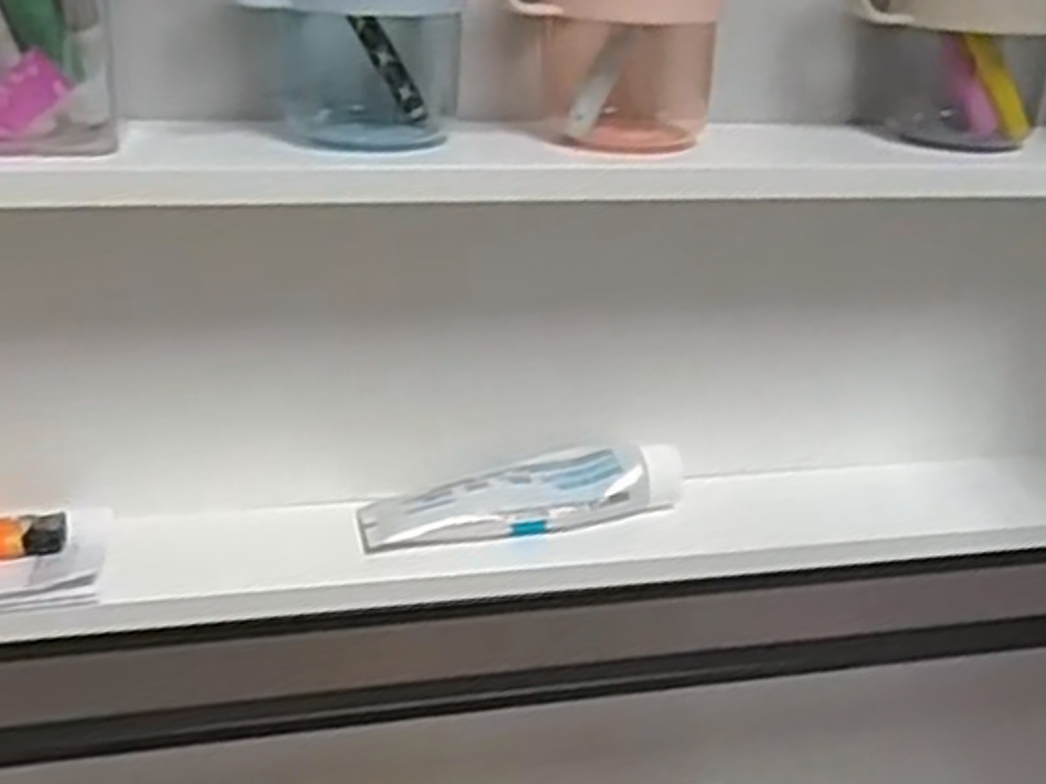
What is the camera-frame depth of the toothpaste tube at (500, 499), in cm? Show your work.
Edge pixels: (359, 527), (682, 470)
True size across the line of sight ~ 16.6 cm
Size in the image = sqrt((682 - 359)**2 + (527 - 470)**2) = 328 px
Focal length ~ 1290 px
Depth = focal length * true size / size in the image = 1290 * 16.6 / 328 = 65.3 cm
